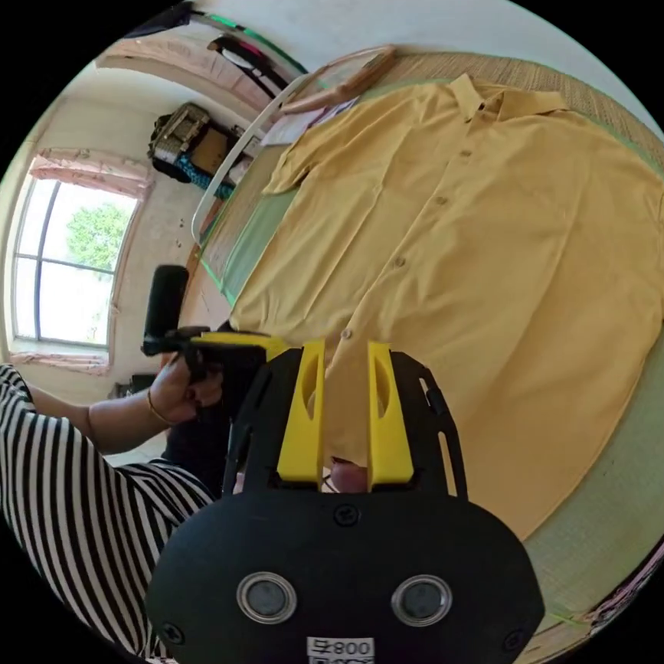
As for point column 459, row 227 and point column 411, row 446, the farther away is point column 459, row 227.
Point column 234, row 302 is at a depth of forty-one centimetres.
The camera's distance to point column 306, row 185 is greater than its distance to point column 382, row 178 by eight centimetres.
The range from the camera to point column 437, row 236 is twenty centimetres.
